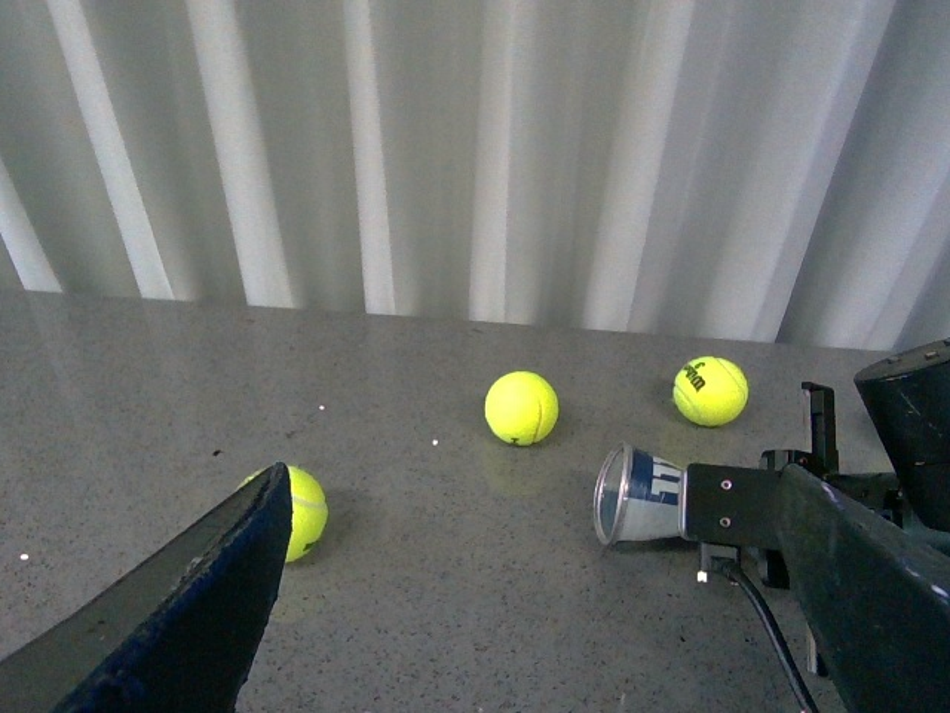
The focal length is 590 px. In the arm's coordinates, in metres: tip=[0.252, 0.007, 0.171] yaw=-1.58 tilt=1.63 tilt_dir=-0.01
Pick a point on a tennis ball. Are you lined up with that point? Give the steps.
Tennis ball: pixel (523, 400)
Going straight down, the gripper lands: below the image
Error right in the image ≈ 0.039 m
Error up in the image ≈ 0.373 m
Image right, in the arm's axes = (cos(yaw), sin(yaw)) = (cos(-1.58), sin(-1.58)) = (-0.009, -1.000)
Image up, in the arm's axes = (-sin(yaw), cos(yaw)) = (1.000, -0.009)
Move = error right × image right + error up × image up = 0.039 × (-0.009, -1.000) + 0.373 × (1.000, -0.009) = (0.373, -0.042) m
Goal = tip + move = (0.252, 0.007) + (0.373, -0.042) = (0.625, -0.035) m
Length of the move = √(0.373² + (-0.042)²) = 0.375 m
Lined up (within 0.02 m)? 0.375 ≥ 0.02, so no
